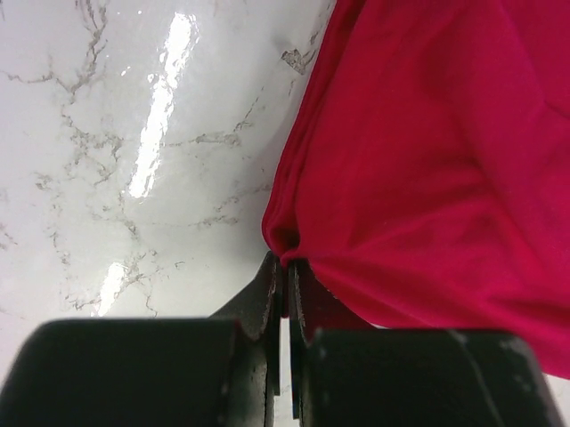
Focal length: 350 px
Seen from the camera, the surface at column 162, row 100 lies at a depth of 0.117 m.
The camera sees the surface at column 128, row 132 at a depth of 0.120 m.
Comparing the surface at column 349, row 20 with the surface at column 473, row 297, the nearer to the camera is the surface at column 349, row 20.
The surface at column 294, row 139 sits 0.126 m from the camera.
